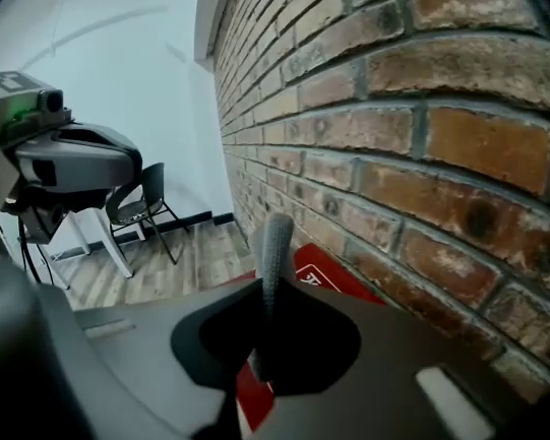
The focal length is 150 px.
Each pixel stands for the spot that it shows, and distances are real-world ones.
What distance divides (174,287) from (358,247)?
40.25 inches

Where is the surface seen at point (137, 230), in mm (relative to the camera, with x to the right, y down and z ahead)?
(-1299, 126, 1169)

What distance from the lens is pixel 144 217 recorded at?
0.85 meters

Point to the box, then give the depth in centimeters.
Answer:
(339, 280), 20.0 centimeters

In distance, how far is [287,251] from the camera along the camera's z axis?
10.9 cm

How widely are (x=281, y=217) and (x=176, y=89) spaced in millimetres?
1473

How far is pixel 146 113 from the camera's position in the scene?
83.9 cm

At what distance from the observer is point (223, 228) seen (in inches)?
53.88

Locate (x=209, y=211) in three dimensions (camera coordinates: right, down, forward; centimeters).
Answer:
(-64.0, -7.3, 143.4)

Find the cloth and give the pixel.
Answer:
[272, 250]

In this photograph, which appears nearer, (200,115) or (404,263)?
(404,263)

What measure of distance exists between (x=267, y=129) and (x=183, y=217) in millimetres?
1376

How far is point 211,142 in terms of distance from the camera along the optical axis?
1.09 m

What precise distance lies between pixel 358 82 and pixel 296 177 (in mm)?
205

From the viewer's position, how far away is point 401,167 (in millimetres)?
124

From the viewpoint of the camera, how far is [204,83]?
0.86m

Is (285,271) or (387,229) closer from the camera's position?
(285,271)

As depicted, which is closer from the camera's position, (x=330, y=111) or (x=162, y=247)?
(x=330, y=111)

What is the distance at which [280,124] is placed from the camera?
0.975ft
